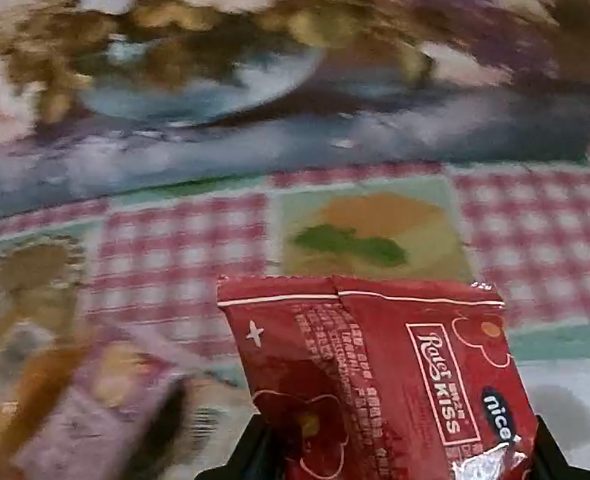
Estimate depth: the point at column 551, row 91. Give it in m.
0.292 meters

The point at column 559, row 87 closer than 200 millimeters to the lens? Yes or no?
no

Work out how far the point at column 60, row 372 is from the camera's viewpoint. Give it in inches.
9.5 inches

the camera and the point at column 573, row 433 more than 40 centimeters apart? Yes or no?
no

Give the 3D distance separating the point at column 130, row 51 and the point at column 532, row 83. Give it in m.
0.266 meters

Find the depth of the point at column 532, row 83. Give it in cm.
29.0 centimeters

